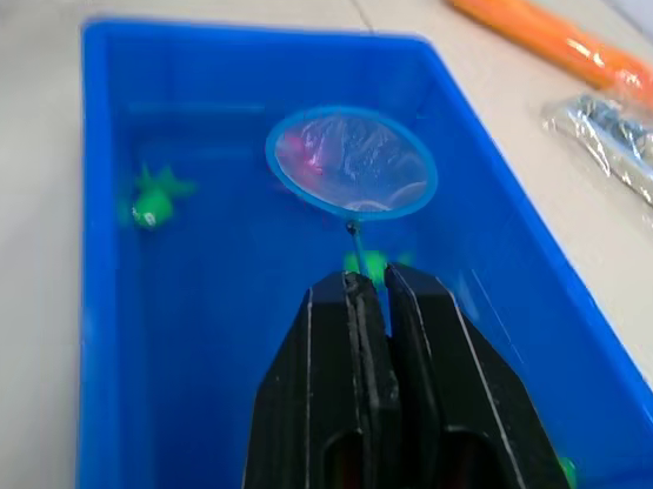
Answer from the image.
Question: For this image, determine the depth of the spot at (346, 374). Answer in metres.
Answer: 0.061m.

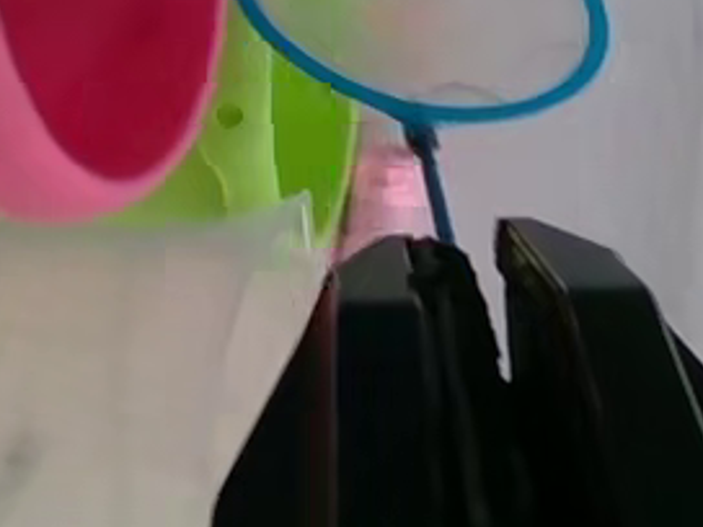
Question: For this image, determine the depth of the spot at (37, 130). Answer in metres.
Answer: 0.153m.

